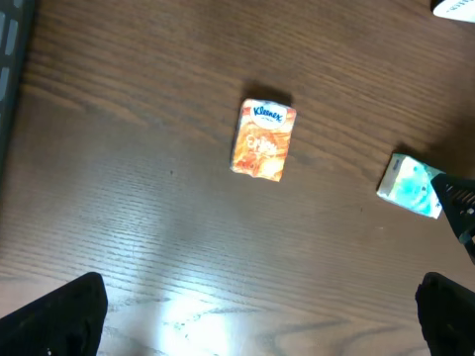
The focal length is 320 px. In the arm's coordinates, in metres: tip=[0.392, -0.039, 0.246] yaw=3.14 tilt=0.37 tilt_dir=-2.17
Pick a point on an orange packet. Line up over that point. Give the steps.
Orange packet: at (268, 118)
Where the gripper would land: (207, 174)
Gap right in the picture ≈ 0.057 m
Gap up in the picture ≈ 0.058 m
Picture right, in the arm's axes = (cos(yaw), sin(yaw)) = (cos(3.14), sin(3.14)) = (-1.000, 0.002)
Picture up, in the arm's axes = (-sin(yaw), cos(yaw)) = (-0.002, -1.000)
Move = gap right * picture right + gap up * picture up = 0.057 * (-1.000, 0.002) + 0.058 * (-0.002, -1.000) = (-0.057, -0.058) m
Target = tip + move = (0.392, -0.039) + (-0.057, -0.058) = (0.335, -0.097) m
Length of the move = sqrt((-0.057)^2 + (-0.058)^2) = 0.081 m
Lined up to begin with (within 0.02 m)? 0.081 >= 0.02, so no
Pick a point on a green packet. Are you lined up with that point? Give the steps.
Green packet: at (405, 189)
Where the gripper would land: (207, 174)
Gap right in the picture ≈ 0.213 m
Gap up in the picture ≈ -0.017 m
Picture right, in the arm's axes = (cos(yaw), sin(yaw)) = (cos(3.14), sin(3.14)) = (-1.000, 0.002)
Picture up, in the arm's axes = (-sin(yaw), cos(yaw)) = (-0.002, -1.000)
Move = gap right * picture right + gap up * picture up = 0.213 * (-1.000, 0.002) + (-0.017) * (-0.002, -1.000) = (-0.213, 0.017) m
Target = tip + move = (0.392, -0.039) + (-0.213, 0.017) = (0.179, -0.022) m
Length of the move = sqrt((-0.213)^2 + 0.017^2) = 0.214 m
Lined up (within 0.02 m)? 0.214 >= 0.02, so no
